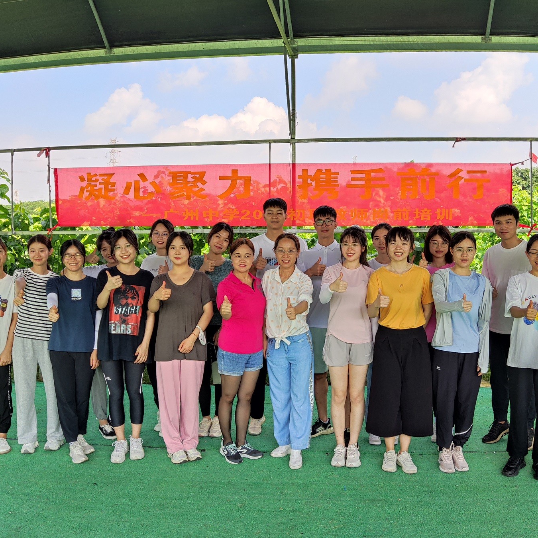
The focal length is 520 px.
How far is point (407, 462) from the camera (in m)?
3.498
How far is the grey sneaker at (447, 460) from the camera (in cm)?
352.6
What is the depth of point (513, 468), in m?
3.510
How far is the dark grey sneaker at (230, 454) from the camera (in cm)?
364.1
